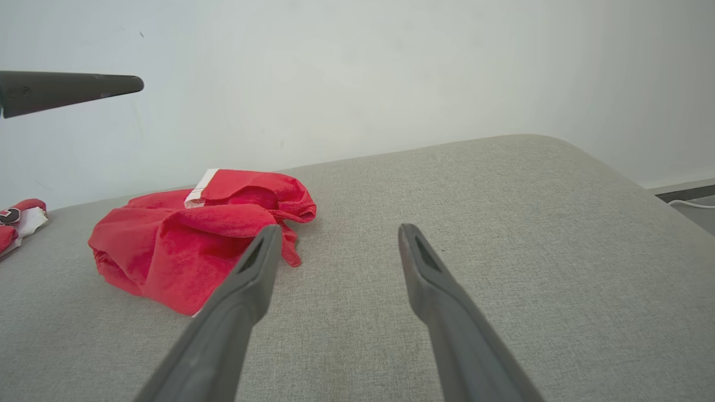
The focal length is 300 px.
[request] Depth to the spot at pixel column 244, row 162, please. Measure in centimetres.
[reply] 61.6 cm
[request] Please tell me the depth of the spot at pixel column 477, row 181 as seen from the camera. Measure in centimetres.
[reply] 36.0 cm
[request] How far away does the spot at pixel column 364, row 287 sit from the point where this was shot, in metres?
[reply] 0.250 m
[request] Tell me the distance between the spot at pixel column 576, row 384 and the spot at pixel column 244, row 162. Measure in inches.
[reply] 24.0 in
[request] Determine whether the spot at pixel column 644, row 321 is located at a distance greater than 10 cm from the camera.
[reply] yes
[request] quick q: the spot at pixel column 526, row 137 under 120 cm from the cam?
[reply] yes
